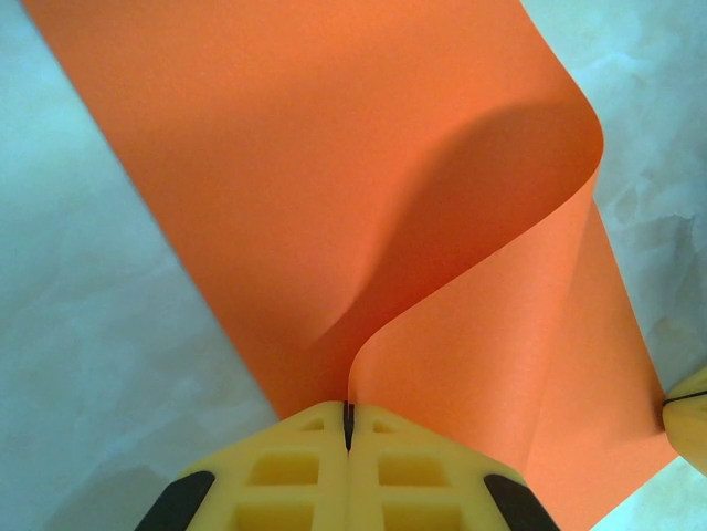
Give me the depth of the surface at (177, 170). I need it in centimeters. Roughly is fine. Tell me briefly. The surface at (177, 170) has a depth from the camera of 9 centimeters.
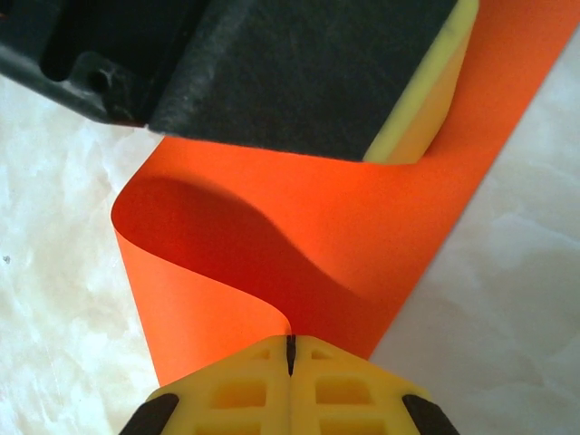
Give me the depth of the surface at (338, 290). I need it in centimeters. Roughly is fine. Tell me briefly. The surface at (338, 290) has a depth from the camera of 11 centimeters.
